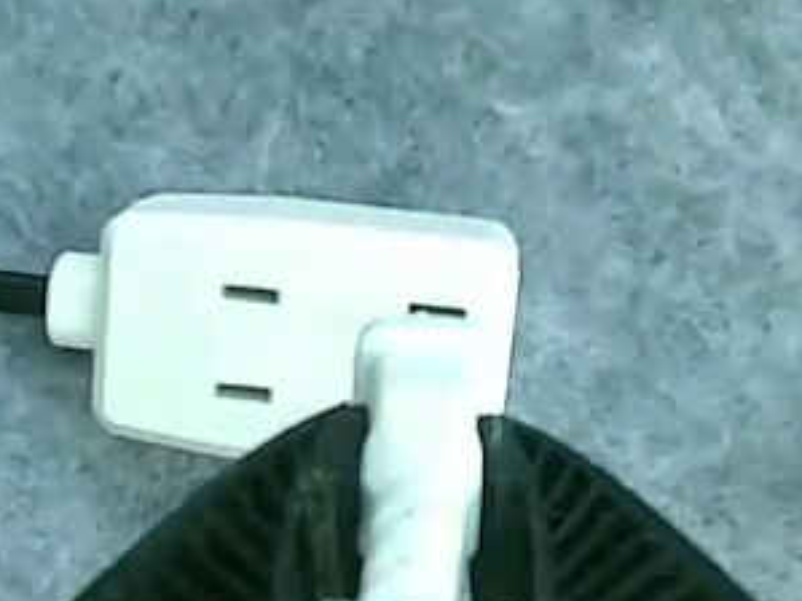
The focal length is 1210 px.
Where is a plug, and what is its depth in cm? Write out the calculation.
Pixel: (417, 449)
Endpoints: (360, 501), (481, 501)
Apparent size = 481 - 360 = 121 px
Real size ≈ 1.2 cm
Distance from the camera = focal length * real size / apparent size = 1210 * 1.2 / 121 = 12.0 cm
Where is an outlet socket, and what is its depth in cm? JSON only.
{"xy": [248, 328], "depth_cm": 14.2}
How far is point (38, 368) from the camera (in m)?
0.161
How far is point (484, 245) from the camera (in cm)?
14.5
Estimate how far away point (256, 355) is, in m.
0.142
